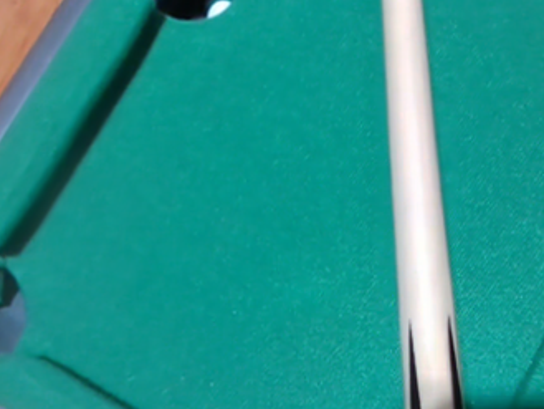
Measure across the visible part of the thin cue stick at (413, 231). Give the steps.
Physical span ≈ 1.2 cm
Opposite edges: (395, 233), (445, 230)
Span in the image = √((445 − 395)² + (233 − 230)²) = 50 px
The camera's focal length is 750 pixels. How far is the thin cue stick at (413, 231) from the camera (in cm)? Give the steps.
Distance from the camera = focal length × physical span / span in the image = 750 × 1.2 / 50 = 18.0 cm
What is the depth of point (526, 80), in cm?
27.2
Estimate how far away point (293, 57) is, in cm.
27.5
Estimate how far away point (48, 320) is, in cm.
26.5
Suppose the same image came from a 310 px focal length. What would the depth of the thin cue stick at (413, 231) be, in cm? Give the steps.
Distance from the camera = focal length × physical span / span in the image = 310 × 1.2 / 50 = 7.4 cm
